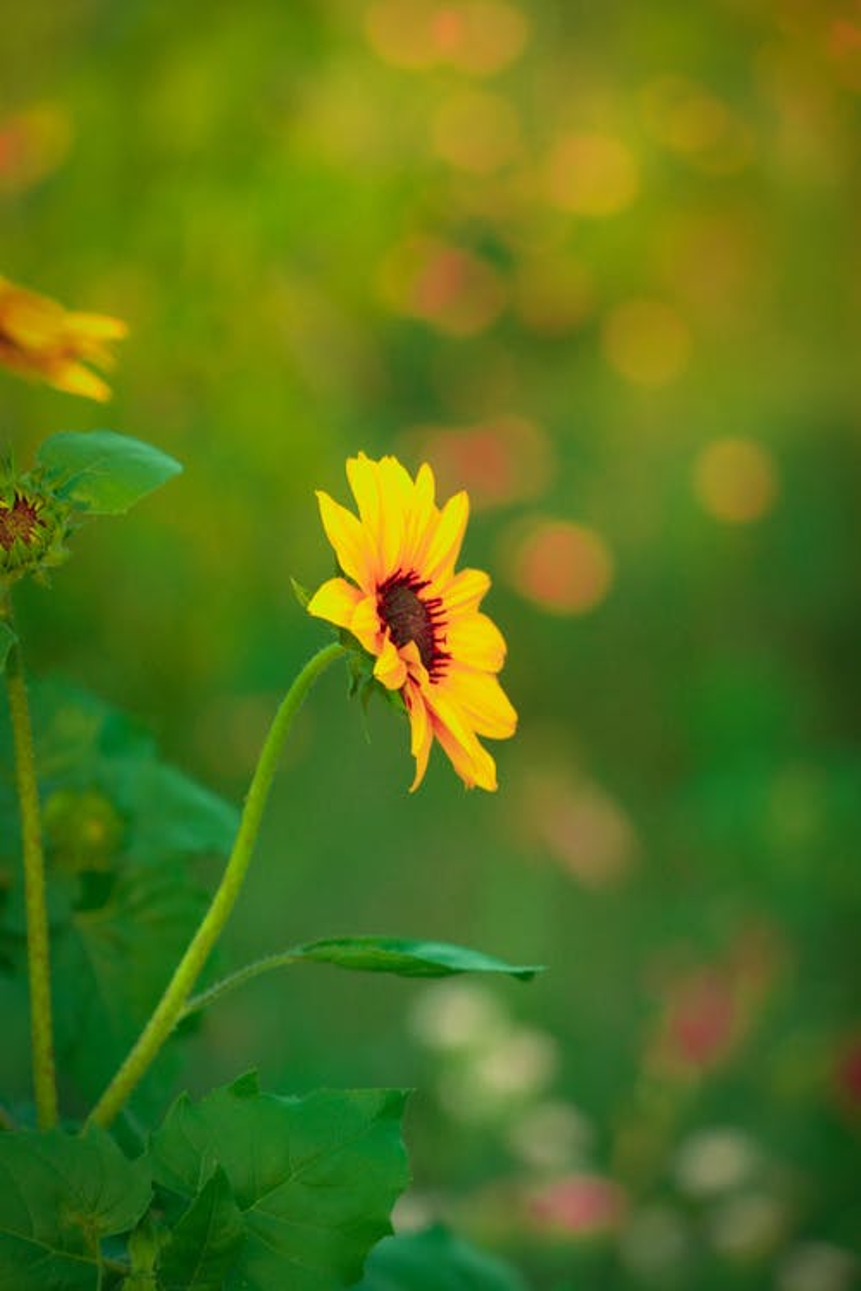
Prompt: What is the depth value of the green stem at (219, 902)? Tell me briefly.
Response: It's roughly 732 mm from the lens.

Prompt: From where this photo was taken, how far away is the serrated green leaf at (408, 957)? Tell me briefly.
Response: 722 mm.

